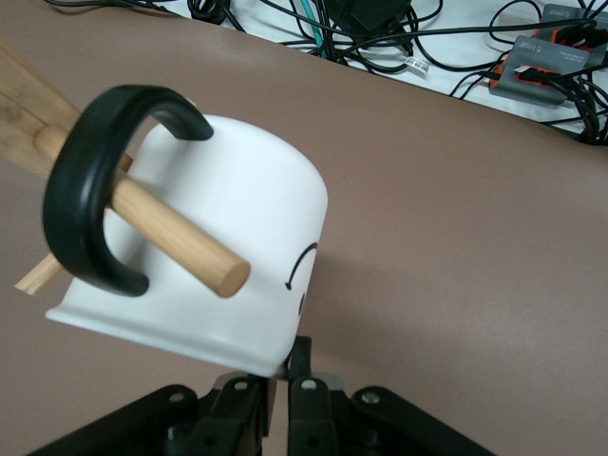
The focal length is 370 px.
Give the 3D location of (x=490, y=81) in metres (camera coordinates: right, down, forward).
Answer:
(0.243, -0.200, 0.483)

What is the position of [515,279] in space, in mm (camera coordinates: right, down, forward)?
(251, 57, 440)

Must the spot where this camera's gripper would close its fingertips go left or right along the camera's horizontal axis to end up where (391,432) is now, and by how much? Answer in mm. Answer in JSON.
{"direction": "right", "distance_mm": 33}

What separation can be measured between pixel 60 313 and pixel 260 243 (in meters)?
0.065

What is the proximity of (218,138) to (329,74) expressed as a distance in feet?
1.231

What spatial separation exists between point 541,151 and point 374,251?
260 mm

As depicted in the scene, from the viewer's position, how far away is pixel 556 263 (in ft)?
1.471

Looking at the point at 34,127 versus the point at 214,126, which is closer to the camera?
the point at 34,127

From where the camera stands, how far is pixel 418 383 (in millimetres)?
410

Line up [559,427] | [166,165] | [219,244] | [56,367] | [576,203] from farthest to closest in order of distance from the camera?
1. [576,203]
2. [559,427]
3. [56,367]
4. [166,165]
5. [219,244]

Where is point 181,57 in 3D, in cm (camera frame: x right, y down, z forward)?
(-15.3, -21.4, 44.8)

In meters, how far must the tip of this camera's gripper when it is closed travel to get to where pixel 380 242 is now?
0.290

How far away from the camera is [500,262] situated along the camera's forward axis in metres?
0.442

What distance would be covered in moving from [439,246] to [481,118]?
18.0 cm

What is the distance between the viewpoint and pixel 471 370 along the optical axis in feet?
1.370

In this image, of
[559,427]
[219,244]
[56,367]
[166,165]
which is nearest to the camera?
[219,244]

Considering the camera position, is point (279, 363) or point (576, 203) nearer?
point (279, 363)

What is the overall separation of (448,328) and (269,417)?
342mm

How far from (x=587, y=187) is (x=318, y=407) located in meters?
0.521

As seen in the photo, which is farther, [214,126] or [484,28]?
[484,28]

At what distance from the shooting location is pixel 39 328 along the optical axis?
383mm

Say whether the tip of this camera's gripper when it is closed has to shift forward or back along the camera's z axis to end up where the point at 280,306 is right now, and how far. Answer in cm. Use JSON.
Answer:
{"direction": "back", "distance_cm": 3.5}

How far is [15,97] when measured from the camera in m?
0.085

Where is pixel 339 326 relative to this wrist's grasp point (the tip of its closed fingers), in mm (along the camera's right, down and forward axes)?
(47, 43, 248)

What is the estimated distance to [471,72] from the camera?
0.486 m

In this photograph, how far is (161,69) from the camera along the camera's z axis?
0.443 m

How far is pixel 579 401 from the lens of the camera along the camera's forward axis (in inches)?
16.64
